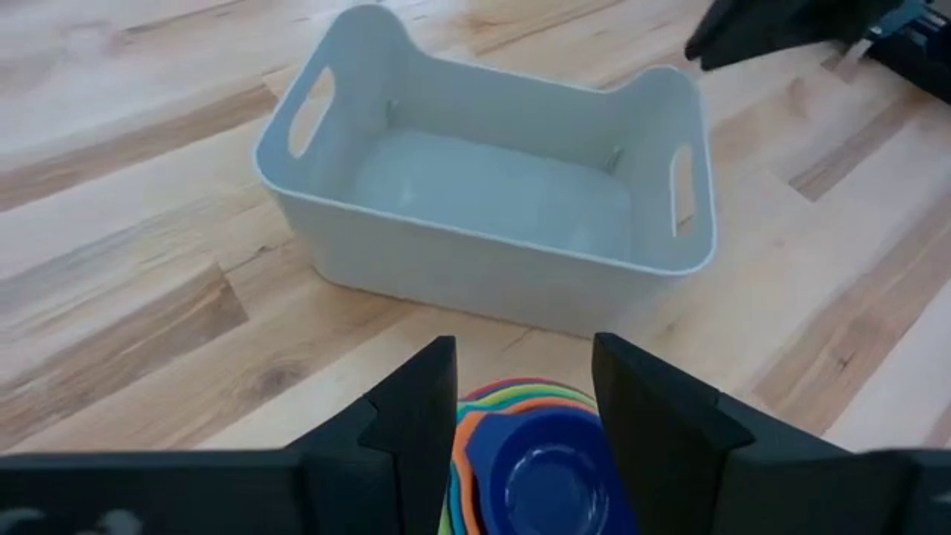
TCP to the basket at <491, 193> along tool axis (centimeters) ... 21
